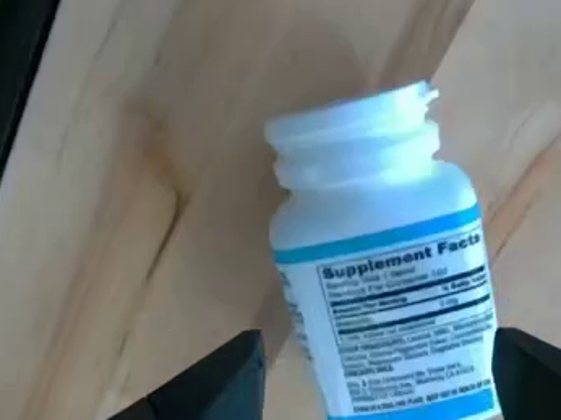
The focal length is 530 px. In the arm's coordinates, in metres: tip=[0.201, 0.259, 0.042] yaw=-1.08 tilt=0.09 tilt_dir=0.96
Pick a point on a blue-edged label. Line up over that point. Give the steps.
Blue-edged label: pixel (375, 276)
Going straight down, the gripper lands at: (385, 326)
Offset right in the picture ≈ -0.003 m
Offset up in the picture ≈ 0.012 m
Picture right, in the arm's axes = (cos(yaw), sin(yaw)) = (cos(-1.08), sin(-1.08)) = (0.471, -0.882)
Picture up, in the arm's axes = (-sin(yaw), cos(yaw)) = (0.882, 0.471)
Move = offset right * picture right + offset up * picture up = -0.003 * (0.471, -0.882) + 0.012 * (0.882, 0.471) = (0.009, 0.008) m
Goal = tip + move = (0.201, 0.259) + (0.009, 0.008) = (0.210, 0.267) m
Length of the move = sqrt(0.009^2 + 0.008^2) = 0.012 m
Lined up already (within 0.02 m)? 0.012 < 0.02, so yes
